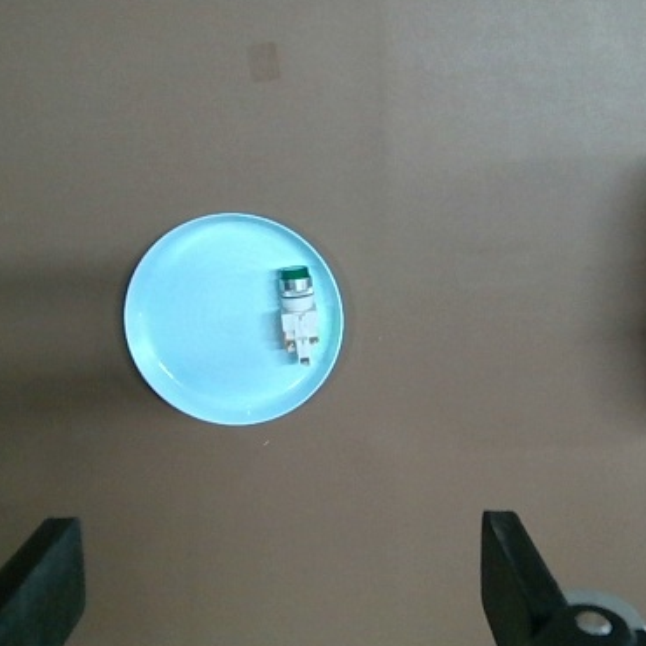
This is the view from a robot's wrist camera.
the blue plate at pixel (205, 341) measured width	18.5 centimetres.
